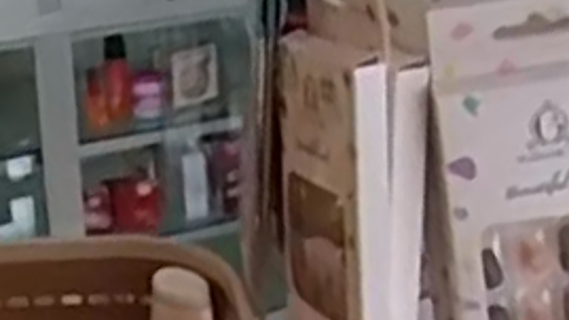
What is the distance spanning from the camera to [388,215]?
418 millimetres

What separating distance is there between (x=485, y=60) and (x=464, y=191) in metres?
0.043

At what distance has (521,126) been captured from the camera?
0.407 m

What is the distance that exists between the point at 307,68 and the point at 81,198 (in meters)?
1.529

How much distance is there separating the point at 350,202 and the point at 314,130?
33 millimetres

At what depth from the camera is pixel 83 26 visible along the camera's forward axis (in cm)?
184.5

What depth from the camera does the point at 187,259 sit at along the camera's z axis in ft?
1.696

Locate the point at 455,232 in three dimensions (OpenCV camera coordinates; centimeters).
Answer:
(5.5, 2.3, 42.0)

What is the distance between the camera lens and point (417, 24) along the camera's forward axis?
41.2 cm

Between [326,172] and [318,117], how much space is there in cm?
2.0

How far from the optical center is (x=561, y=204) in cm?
41.6

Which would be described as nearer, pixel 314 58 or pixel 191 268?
pixel 314 58

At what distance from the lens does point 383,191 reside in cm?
41.4

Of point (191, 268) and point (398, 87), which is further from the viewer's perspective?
point (191, 268)

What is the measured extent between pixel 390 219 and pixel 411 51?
0.178 ft

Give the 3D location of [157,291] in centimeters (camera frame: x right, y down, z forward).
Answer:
(-5.1, 5.3, 51.4)

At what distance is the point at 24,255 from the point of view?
531 millimetres

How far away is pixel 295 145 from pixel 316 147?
0.070 ft

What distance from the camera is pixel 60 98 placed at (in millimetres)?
1858

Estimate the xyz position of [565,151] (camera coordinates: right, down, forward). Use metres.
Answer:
(0.088, -0.003, 0.409)
